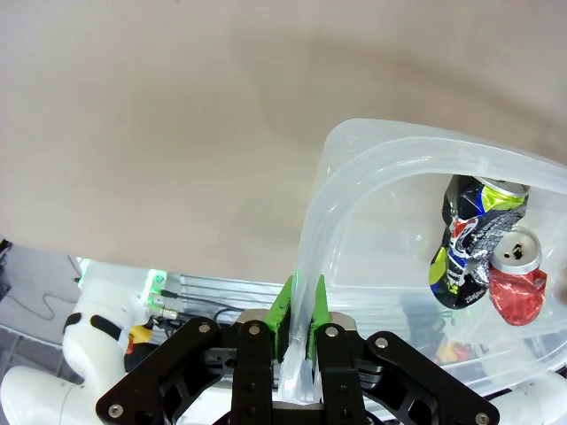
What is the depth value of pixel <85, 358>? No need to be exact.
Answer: That's 40 cm.
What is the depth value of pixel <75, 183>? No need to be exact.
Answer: That's 33 cm.
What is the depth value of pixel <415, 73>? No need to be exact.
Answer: That's 26 cm.
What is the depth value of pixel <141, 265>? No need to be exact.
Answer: That's 41 cm.
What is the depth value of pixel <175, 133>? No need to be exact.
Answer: That's 30 cm.
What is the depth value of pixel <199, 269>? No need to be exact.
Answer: That's 42 cm.
